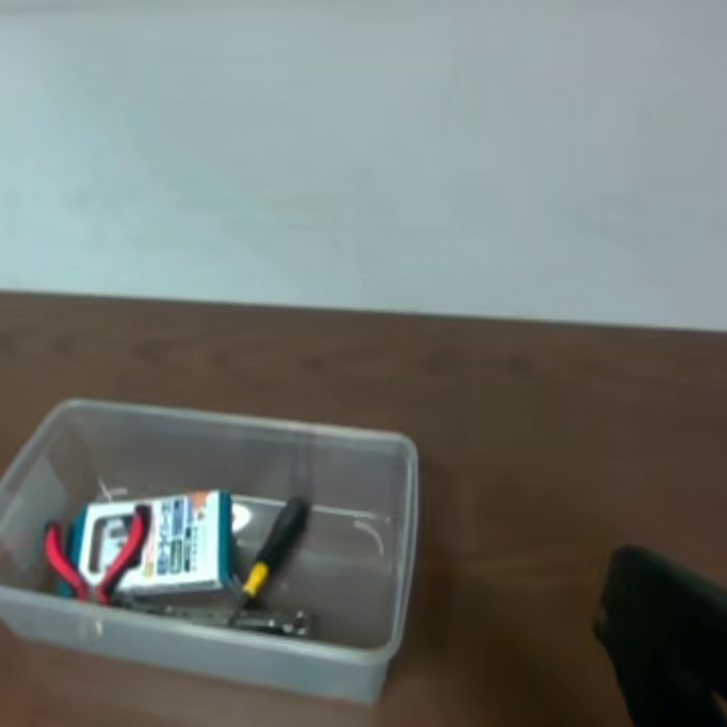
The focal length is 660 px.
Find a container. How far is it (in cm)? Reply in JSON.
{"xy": [108, 451], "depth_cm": 60.2}
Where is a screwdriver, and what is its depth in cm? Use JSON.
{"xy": [291, 522], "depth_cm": 56.0}
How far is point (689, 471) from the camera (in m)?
0.59
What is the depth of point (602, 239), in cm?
68.0
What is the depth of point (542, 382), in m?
0.69
